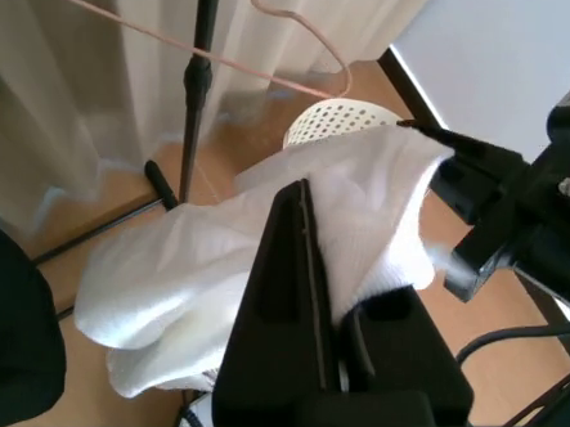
Prompt: From where this photo was taken, how far away is point <234, 79>, in inches? No need to be exact.
Response: 47 inches

Prompt: How far from point <333, 18> is point <510, 111>, in inches? No need to be exact.
Response: 24 inches

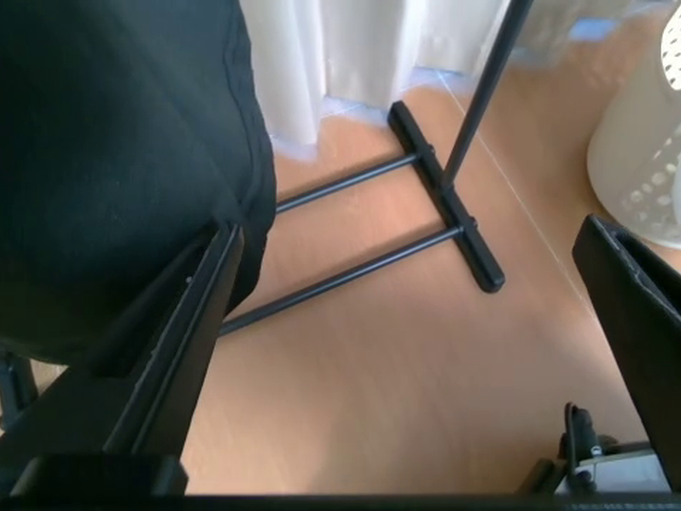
Prompt: From where this photo was taken, how far away is point <388, 381>, in inches? No need to be exact.
Response: 29 inches

Prompt: How far from point <212, 447> is point <542, 425>, in inches? No need to be exact.
Response: 20 inches

